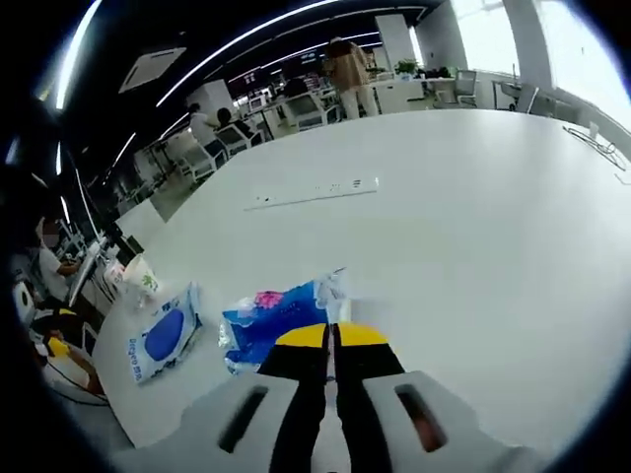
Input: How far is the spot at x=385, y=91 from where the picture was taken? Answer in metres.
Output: ~2.29 m.
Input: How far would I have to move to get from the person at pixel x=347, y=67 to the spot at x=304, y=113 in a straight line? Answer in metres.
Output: ~0.82 m.
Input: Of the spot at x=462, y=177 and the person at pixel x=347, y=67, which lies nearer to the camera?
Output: The spot at x=462, y=177.
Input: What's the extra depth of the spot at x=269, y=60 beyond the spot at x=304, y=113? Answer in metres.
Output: ~1.47 m.
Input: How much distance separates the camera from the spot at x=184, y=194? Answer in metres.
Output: ~3.60 m.
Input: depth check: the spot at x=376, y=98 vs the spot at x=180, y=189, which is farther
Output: The spot at x=180, y=189.
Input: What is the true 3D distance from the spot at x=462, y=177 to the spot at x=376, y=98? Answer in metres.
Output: ~2.69 m.
